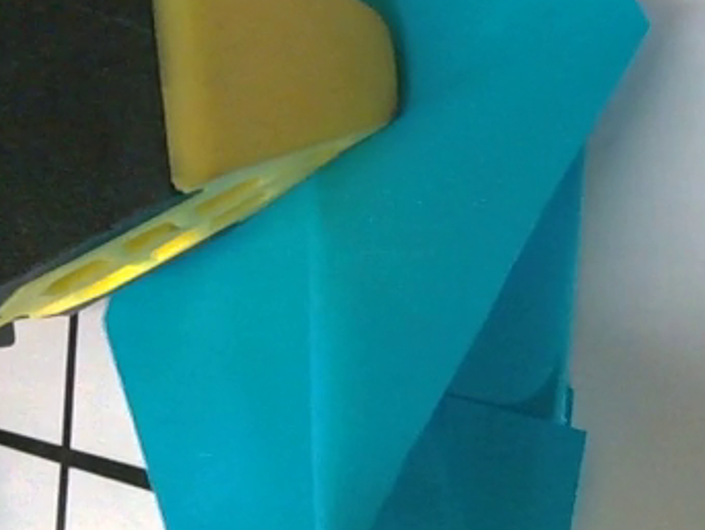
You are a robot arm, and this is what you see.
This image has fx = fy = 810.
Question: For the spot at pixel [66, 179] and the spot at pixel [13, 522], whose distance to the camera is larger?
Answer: That's the spot at pixel [13, 522].

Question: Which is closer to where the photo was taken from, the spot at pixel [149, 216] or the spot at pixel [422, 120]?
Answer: The spot at pixel [149, 216] is closest.

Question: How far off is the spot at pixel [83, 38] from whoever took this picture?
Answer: 9 centimeters.

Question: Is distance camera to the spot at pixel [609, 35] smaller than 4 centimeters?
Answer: no

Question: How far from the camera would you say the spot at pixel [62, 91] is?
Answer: 9 centimeters from the camera.

